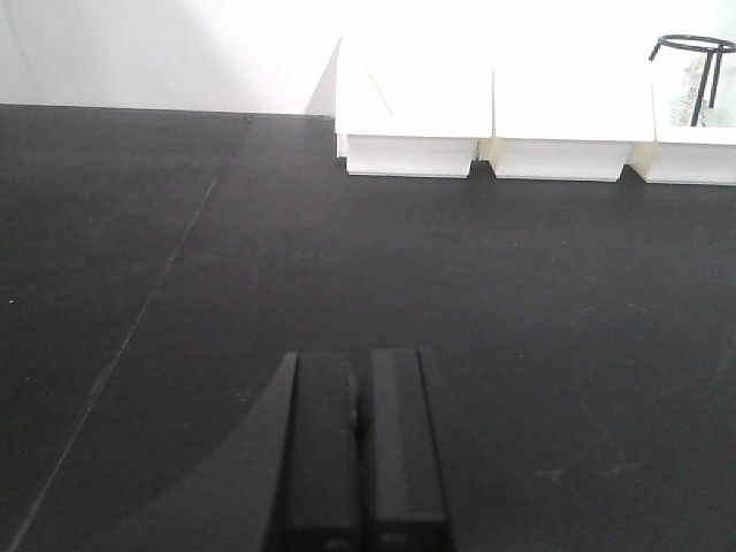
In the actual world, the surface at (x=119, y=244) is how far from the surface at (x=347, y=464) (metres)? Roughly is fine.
0.43m
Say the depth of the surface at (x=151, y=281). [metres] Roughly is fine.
0.42m
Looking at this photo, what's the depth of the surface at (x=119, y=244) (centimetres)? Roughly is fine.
46cm
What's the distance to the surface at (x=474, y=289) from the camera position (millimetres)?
421mm
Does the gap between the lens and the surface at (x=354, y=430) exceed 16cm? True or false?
false
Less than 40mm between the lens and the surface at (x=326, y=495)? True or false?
false
